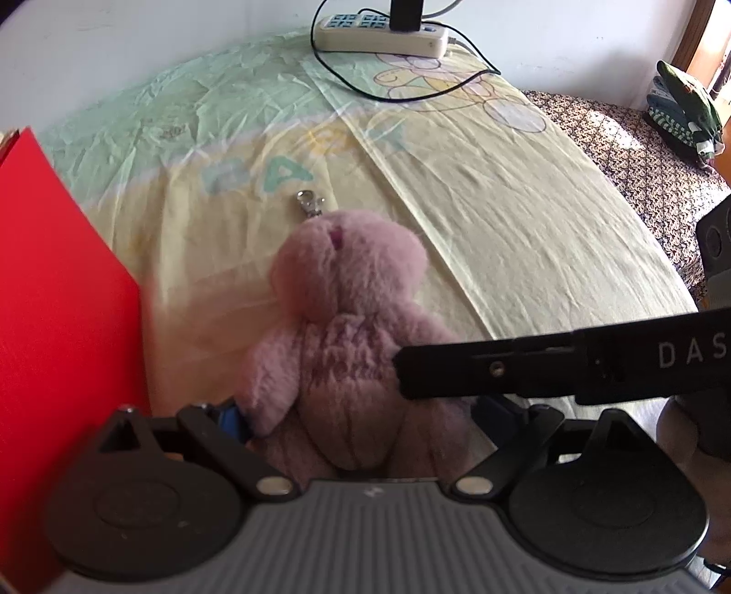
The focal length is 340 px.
In this photo, of point (631, 317) and point (516, 454), the more distant one is point (631, 317).
The camera is separated from point (184, 78) by 0.315 metres.
In this image, the depth of point (566, 66) is roughly 0.559 metres.
Seen from the camera, point (113, 173) lies at a depth of 0.226 metres.
Point (503, 379) lies at roughly 0.088 metres from the camera.
Between point (184, 78) and point (516, 160), the distance is 0.410 metres.
